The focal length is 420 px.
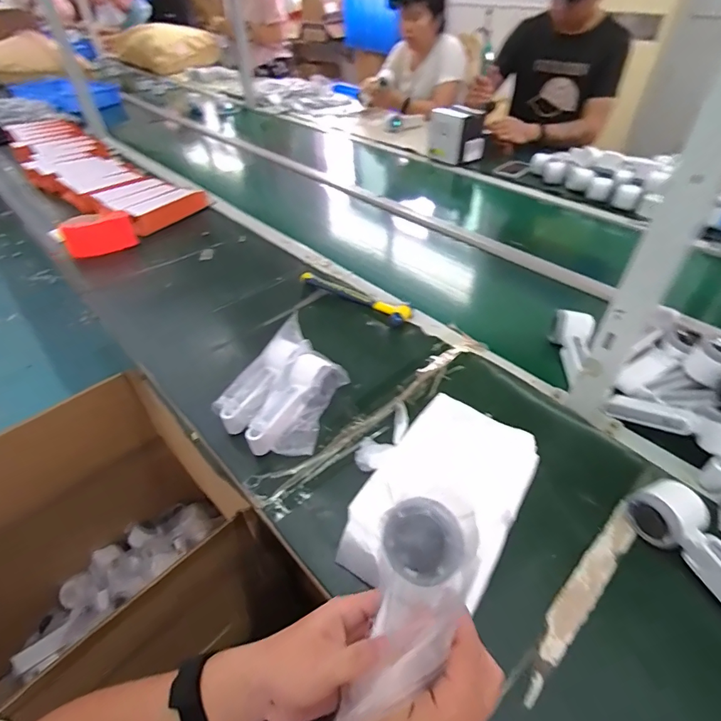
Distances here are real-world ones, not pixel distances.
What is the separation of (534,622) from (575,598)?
1.97 inches

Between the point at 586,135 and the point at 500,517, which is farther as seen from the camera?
the point at 586,135

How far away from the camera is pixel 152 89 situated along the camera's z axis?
2235 millimetres

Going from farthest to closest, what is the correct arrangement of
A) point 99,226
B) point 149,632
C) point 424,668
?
point 99,226 > point 149,632 > point 424,668

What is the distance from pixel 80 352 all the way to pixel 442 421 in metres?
1.857

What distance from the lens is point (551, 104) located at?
5.051 ft

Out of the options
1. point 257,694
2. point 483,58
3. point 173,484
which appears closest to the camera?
point 257,694

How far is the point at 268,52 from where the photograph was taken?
2336mm

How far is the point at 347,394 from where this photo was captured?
649 mm

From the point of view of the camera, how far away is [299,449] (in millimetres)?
564

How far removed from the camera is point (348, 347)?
2.340 feet

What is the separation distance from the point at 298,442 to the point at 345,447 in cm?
6.3

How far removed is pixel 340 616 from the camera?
329mm

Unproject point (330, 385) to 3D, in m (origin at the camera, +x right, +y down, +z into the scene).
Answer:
(-0.045, 0.038, 0.630)

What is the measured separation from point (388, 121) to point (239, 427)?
155.0cm

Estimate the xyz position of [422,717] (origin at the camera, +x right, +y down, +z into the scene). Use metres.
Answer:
(0.039, 0.225, 0.266)

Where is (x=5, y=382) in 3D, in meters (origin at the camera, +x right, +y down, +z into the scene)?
(-1.448, 0.091, 1.722)

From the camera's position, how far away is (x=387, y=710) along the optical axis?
0.257 metres

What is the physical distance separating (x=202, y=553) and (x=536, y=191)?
1.286 m

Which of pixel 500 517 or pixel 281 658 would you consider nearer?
pixel 281 658

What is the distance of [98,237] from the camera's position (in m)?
0.952

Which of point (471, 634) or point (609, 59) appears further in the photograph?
point (609, 59)

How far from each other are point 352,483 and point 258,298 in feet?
1.561
